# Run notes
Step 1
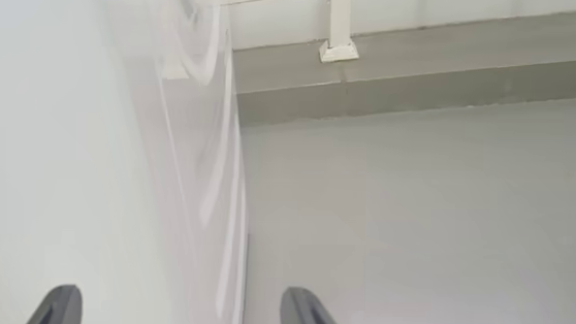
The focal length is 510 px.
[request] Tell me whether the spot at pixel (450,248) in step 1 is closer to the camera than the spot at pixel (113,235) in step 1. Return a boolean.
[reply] False
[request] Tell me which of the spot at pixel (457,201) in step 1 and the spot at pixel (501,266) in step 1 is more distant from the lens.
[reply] The spot at pixel (457,201) in step 1
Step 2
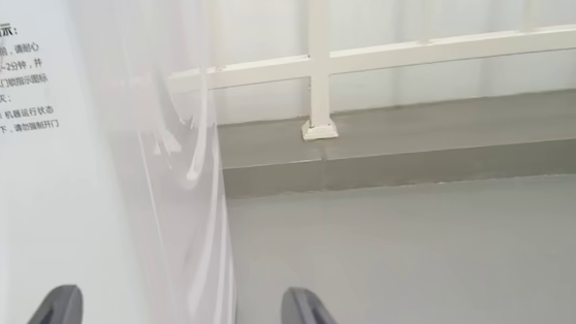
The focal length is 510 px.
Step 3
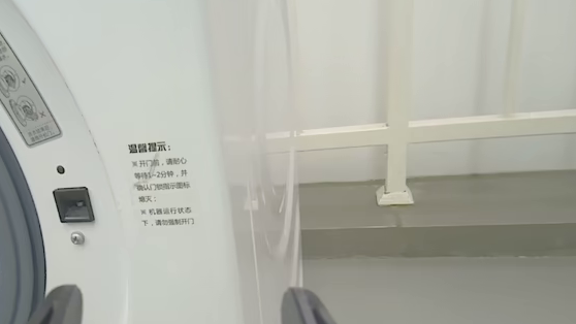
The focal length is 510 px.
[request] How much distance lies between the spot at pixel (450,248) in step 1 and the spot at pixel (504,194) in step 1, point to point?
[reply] 6.2 inches
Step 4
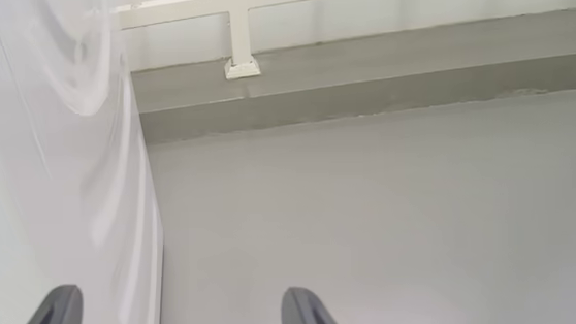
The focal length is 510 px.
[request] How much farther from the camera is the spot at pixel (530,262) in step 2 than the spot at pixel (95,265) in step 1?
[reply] 24.4 inches
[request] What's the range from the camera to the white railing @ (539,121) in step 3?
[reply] 46.3 inches
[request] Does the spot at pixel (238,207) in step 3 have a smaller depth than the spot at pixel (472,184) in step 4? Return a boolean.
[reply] True
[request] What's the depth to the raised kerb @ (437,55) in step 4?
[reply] 46.9 inches
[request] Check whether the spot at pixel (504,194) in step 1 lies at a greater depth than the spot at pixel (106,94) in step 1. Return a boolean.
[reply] True
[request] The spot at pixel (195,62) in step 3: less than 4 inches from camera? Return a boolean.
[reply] False
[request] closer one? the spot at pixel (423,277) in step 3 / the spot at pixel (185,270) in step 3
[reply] The spot at pixel (185,270) in step 3
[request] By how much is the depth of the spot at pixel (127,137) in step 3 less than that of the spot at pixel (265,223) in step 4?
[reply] 22.7 inches
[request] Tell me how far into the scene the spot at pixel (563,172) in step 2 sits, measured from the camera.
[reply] 44.5 inches
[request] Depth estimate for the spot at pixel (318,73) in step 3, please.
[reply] 47.4 inches
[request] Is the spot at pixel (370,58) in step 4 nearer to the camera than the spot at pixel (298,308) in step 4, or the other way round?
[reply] The spot at pixel (298,308) in step 4
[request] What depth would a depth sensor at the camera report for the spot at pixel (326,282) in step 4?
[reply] 27.5 inches
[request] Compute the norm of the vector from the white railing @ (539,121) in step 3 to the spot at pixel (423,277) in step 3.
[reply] 15.5 inches
